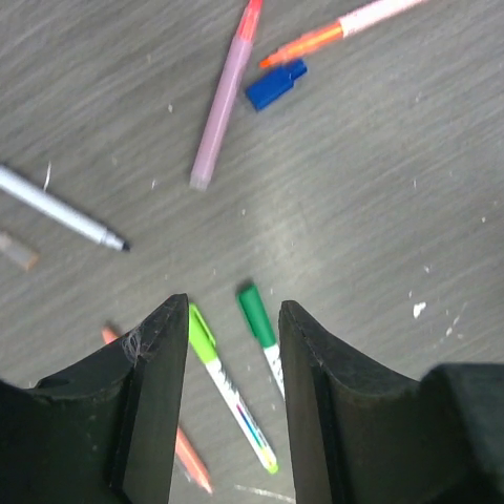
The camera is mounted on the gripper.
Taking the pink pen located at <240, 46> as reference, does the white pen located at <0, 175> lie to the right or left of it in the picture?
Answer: left
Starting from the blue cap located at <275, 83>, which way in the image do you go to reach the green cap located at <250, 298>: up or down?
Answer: down
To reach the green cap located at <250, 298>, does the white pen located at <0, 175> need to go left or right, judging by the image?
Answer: right
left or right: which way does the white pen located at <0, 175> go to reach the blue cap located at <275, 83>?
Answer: right
